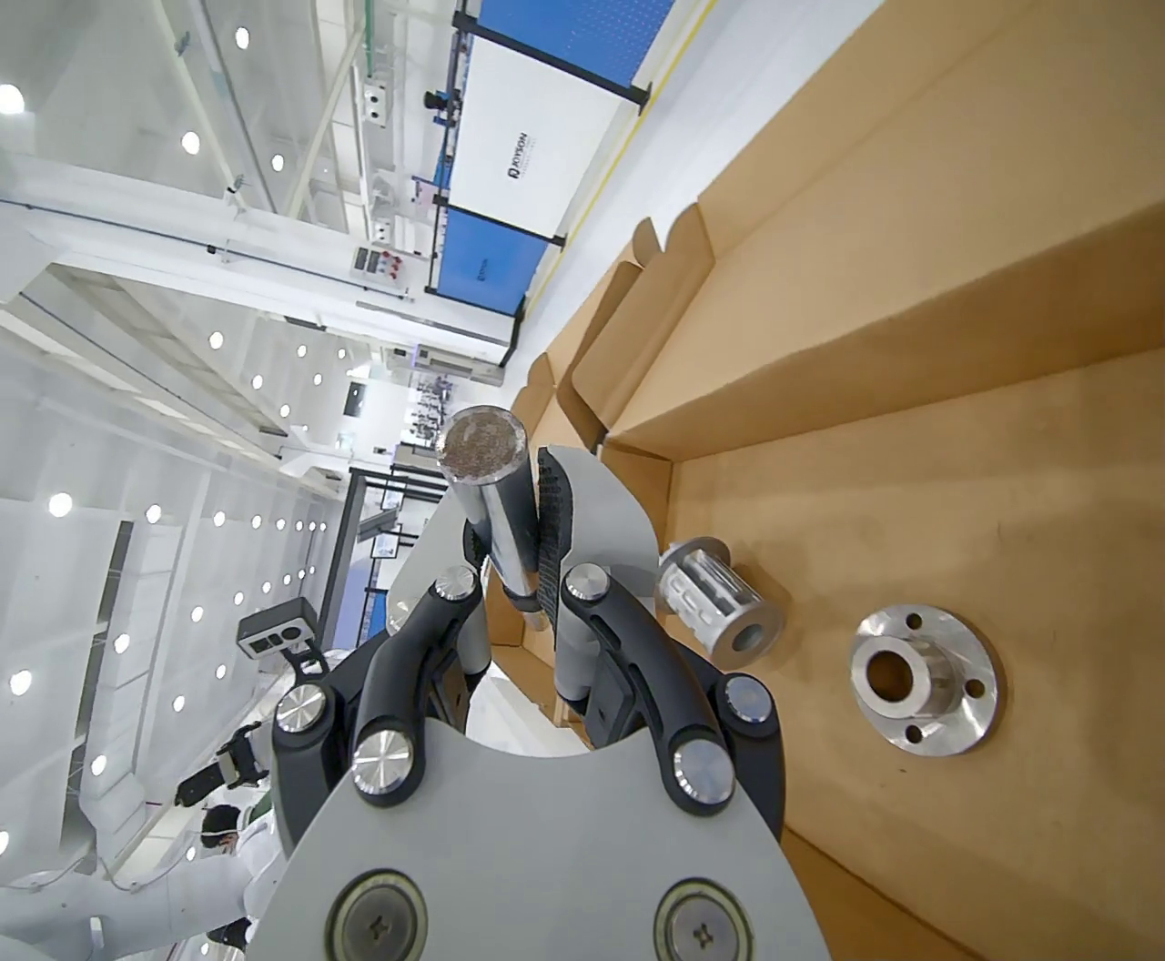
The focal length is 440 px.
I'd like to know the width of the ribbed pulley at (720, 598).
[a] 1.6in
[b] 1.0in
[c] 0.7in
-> a
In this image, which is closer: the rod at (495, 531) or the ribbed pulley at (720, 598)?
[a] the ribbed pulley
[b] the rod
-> b
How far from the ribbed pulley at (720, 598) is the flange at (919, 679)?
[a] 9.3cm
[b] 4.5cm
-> a
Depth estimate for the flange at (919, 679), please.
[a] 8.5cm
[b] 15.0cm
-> b
